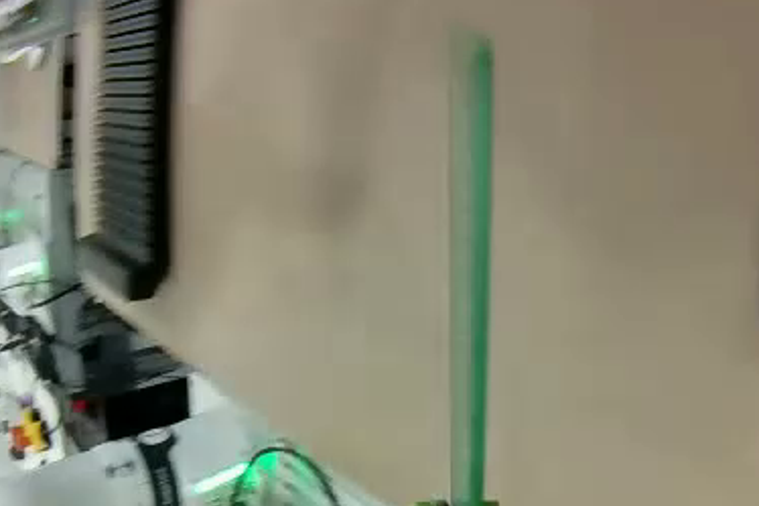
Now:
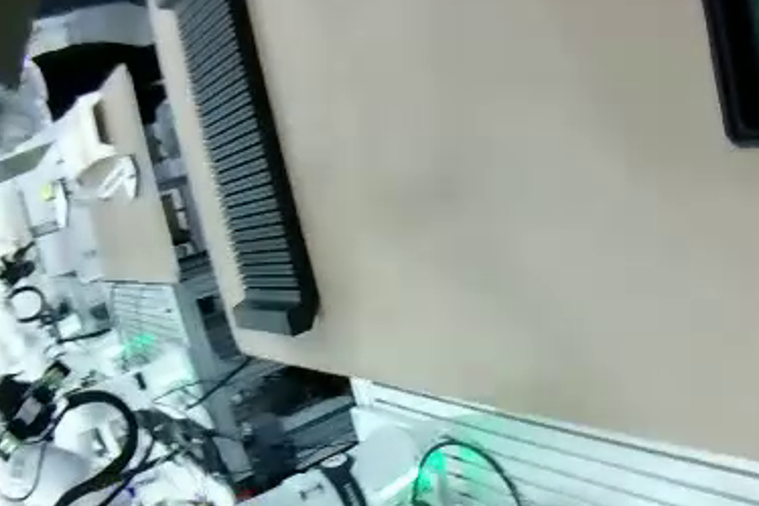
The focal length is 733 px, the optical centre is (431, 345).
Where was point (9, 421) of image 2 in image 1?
out of view
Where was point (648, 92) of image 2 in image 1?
[659, 189]
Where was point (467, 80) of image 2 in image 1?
[413, 76]
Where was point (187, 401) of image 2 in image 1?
[33, 299]
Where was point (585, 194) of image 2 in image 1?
[523, 284]
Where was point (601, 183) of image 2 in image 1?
[550, 281]
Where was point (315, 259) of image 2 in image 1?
[178, 224]
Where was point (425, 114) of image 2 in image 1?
[346, 100]
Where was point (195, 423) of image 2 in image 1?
[37, 324]
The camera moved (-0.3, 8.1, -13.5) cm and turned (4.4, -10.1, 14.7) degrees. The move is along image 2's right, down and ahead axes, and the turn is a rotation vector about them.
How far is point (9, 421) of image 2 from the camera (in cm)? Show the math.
Match in image 1: out of view, so can't triangulate
Depth by eye ≈ 86.7 cm
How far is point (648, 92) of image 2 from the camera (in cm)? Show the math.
Match in image 1: (659, 189)
Lens distortion: too large to triangulate
Depth by eye ≈ 41.5 cm
